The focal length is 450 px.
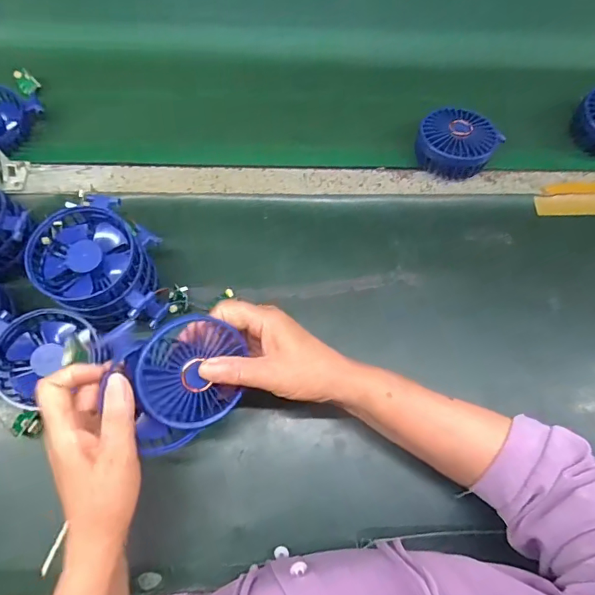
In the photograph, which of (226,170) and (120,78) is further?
(120,78)

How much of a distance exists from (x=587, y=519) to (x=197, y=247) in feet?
1.390

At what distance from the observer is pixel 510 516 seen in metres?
0.365

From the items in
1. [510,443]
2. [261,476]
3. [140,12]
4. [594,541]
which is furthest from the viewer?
[140,12]

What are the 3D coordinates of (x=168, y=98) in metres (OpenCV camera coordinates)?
(-0.208, -0.321, 0.721)

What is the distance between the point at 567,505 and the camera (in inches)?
12.92

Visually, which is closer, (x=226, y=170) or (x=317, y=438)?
(x=317, y=438)

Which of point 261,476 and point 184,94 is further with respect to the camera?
point 184,94

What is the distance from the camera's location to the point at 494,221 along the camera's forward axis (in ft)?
1.673

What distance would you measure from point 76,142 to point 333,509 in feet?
2.162

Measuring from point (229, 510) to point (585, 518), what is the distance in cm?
28.6

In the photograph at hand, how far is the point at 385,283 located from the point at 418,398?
0.167 metres

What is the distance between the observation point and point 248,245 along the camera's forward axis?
1.640 feet

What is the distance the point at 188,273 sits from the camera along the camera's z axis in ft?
1.630

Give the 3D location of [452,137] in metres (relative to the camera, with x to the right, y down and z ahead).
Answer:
(0.173, -0.179, 0.503)

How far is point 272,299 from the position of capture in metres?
0.483

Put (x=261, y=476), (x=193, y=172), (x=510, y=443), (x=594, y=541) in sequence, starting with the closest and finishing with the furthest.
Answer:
1. (x=594, y=541)
2. (x=510, y=443)
3. (x=261, y=476)
4. (x=193, y=172)

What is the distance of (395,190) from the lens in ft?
1.726

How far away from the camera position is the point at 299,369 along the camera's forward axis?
34.8 cm

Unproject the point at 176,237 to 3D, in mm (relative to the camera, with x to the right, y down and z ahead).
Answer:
(-137, -67, 504)

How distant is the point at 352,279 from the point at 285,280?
7.4cm

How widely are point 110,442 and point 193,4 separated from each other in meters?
0.649

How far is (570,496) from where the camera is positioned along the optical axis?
1.093ft
